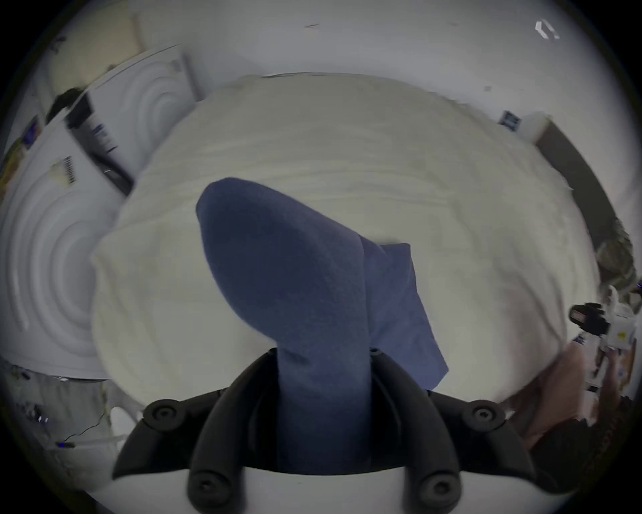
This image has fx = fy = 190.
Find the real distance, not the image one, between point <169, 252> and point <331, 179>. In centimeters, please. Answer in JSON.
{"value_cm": 27.8}
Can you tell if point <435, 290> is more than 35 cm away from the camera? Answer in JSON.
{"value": false}
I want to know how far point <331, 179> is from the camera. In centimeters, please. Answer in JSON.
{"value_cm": 28.3}
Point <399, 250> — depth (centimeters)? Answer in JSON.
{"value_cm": 23.4}
